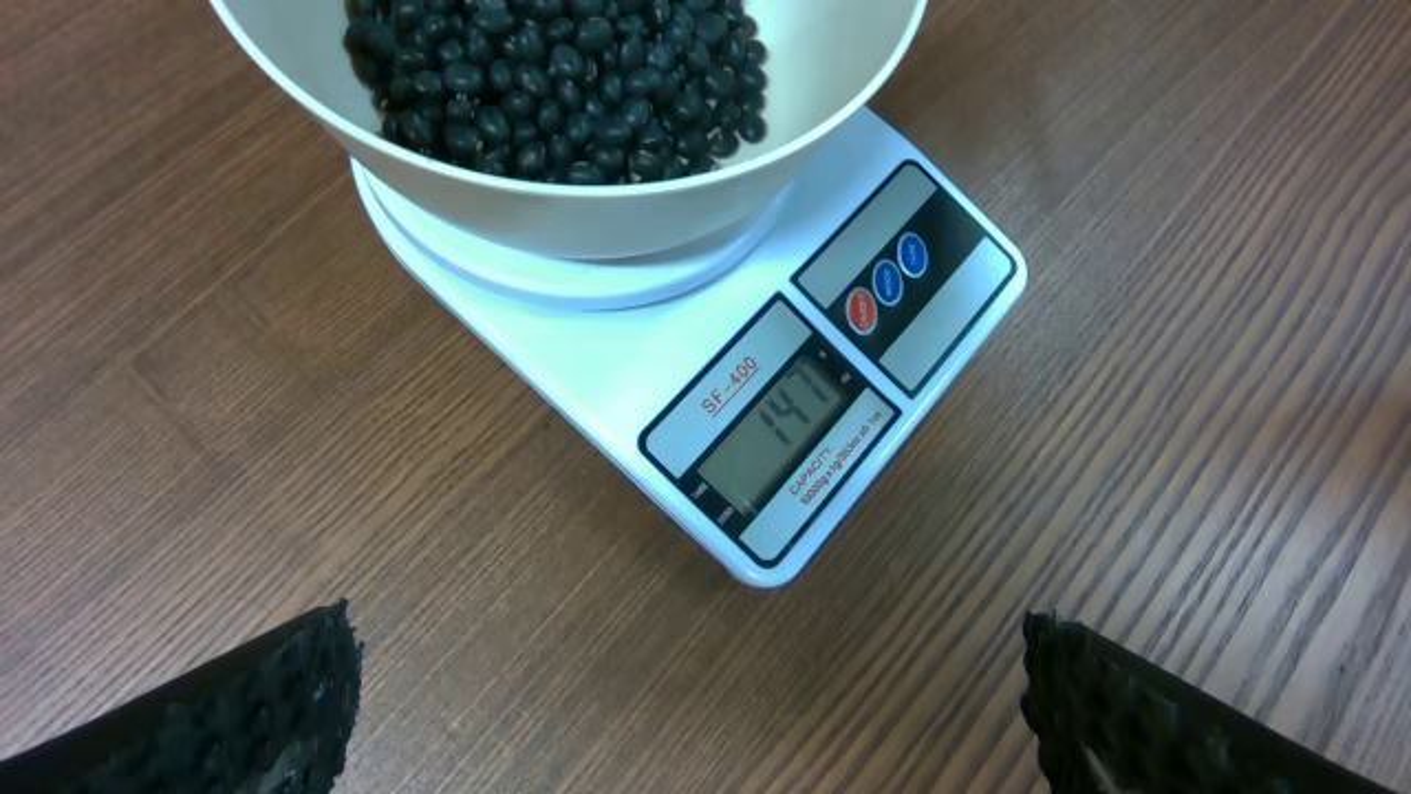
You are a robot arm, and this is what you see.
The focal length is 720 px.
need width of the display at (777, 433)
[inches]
Best guess: 0.9 inches.
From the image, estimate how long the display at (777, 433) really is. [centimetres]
Approximately 5.1 centimetres.
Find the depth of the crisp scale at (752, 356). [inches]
Around 8.8 inches.
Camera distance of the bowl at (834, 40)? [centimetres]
Roughly 20.5 centimetres from the viewpoint.
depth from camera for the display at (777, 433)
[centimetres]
About 22.0 centimetres from the camera.
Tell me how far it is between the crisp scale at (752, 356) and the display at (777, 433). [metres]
About 0.025 metres.
